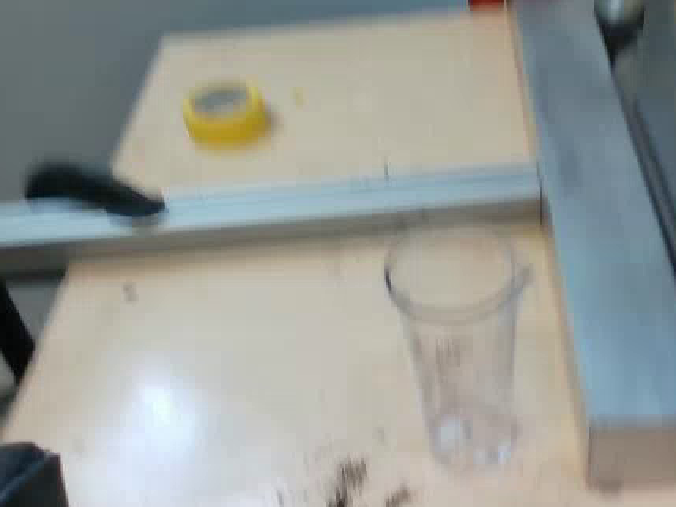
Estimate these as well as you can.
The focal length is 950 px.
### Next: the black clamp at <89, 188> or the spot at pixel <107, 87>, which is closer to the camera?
the black clamp at <89, 188>

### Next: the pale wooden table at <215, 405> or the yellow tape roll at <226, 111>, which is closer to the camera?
the pale wooden table

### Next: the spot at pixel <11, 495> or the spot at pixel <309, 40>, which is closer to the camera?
the spot at pixel <11, 495>

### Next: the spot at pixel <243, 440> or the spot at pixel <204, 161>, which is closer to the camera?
the spot at pixel <243, 440>

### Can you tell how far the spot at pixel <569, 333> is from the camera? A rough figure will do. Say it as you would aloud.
four hundred fifteen millimetres

